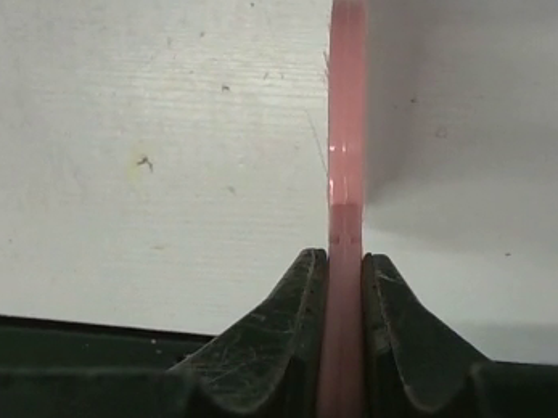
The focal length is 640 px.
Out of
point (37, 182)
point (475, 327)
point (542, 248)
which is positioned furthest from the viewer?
point (37, 182)

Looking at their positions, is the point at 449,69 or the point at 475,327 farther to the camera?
the point at 475,327

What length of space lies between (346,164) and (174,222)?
204 millimetres

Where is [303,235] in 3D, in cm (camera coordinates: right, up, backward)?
(1.3, -1.3, -32.5)

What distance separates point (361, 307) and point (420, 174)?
0.178m

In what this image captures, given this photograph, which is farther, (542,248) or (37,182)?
(37,182)

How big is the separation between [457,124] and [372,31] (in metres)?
0.057

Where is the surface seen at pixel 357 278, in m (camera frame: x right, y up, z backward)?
(0.016, -0.014, -0.130)

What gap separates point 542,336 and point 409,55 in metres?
0.164

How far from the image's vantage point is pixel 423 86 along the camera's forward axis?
27.4 centimetres

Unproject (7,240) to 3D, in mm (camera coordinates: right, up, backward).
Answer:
(-150, -17, -373)

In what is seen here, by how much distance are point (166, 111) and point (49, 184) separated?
0.083 meters

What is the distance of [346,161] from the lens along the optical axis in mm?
150

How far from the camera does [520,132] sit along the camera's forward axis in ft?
0.894

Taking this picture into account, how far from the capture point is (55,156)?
33.9 cm

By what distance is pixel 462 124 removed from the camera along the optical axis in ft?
0.911

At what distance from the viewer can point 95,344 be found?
0.395 meters

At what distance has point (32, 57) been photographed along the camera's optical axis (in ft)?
1.035

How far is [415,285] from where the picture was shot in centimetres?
32.2

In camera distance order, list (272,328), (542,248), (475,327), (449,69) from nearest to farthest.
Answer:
1. (272,328)
2. (449,69)
3. (542,248)
4. (475,327)

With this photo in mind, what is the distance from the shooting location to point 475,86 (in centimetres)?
26.8

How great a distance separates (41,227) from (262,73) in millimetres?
159

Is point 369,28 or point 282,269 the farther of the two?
point 282,269
